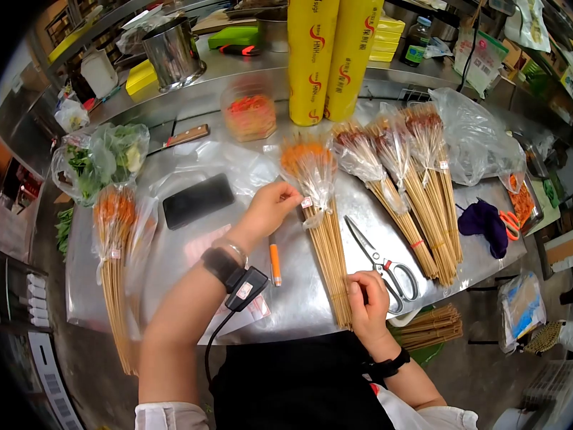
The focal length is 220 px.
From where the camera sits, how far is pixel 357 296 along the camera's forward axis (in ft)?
1.02

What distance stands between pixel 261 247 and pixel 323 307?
0.16 metres

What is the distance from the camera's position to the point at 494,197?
457 millimetres

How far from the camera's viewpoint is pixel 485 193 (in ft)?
1.50

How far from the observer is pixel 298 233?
0.43m

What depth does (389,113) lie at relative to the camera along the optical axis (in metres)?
0.41

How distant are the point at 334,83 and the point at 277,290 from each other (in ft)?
1.48

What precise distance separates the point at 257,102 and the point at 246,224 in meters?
0.34

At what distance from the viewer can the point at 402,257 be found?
1.288ft

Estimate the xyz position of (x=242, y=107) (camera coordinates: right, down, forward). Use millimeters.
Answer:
(-113, -264, 491)

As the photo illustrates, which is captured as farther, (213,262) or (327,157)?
(327,157)

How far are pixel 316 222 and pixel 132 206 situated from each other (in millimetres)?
402

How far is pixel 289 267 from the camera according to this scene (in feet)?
1.32

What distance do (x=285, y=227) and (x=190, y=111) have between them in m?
0.46

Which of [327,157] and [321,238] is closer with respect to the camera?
[321,238]

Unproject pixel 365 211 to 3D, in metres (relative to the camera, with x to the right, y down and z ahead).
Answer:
(0.167, -0.009, 0.446)

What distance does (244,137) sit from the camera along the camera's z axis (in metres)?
0.49

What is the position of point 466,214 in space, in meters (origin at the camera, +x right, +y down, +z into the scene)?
(0.450, -0.003, 0.413)

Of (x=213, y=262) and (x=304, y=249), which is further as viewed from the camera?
(x=304, y=249)

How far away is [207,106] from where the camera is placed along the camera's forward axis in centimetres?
55.5

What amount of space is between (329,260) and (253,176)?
24.5cm
